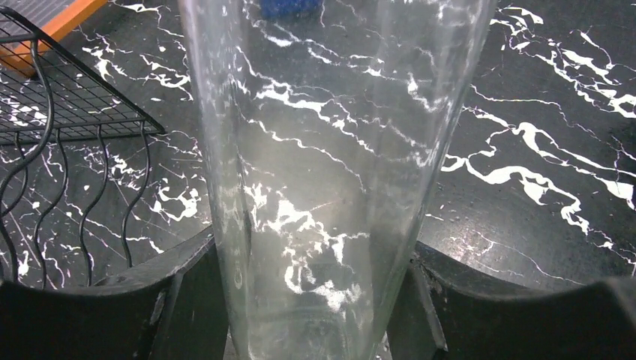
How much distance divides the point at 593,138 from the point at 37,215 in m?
0.479

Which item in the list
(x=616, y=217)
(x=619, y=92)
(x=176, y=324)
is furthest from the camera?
(x=619, y=92)

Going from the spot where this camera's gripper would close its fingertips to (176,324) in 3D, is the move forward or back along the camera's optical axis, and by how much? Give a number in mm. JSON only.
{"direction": "back", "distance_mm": 72}

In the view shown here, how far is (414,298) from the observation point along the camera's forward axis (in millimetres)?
89

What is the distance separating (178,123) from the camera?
0.301 m

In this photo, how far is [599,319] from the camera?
0.036 m

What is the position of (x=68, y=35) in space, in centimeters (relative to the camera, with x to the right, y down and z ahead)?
(-26.5, -16.0, 34.8)

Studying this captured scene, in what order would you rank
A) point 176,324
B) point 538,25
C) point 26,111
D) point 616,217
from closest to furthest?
1. point 176,324
2. point 616,217
3. point 538,25
4. point 26,111

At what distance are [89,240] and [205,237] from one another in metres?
0.225

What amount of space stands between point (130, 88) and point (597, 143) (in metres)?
0.418

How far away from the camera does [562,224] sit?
0.242m

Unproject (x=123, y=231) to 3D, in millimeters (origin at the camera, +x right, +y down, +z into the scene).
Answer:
(-160, 41, 274)

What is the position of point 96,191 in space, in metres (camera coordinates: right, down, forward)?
(-0.194, 0.008, 0.288)

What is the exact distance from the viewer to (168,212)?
276 mm

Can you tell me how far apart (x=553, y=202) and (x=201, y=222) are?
0.919 ft

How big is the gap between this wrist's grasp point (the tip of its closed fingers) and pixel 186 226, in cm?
16.0

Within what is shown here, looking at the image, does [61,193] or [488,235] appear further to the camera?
[61,193]

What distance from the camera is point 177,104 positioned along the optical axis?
30.8 cm

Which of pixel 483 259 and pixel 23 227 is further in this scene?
pixel 23 227

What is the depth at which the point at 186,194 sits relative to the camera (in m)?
0.279

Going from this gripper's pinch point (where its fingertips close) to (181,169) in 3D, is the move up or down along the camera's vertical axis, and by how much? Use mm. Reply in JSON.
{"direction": "up", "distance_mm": 30}

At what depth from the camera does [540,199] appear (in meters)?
0.249

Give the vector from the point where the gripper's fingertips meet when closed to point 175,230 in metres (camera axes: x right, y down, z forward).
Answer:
(-0.111, 0.022, 0.121)

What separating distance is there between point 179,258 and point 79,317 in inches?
1.79

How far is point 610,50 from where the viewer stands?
0.281 meters

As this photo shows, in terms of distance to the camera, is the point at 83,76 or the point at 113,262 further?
the point at 83,76

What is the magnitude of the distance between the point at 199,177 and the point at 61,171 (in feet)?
0.445
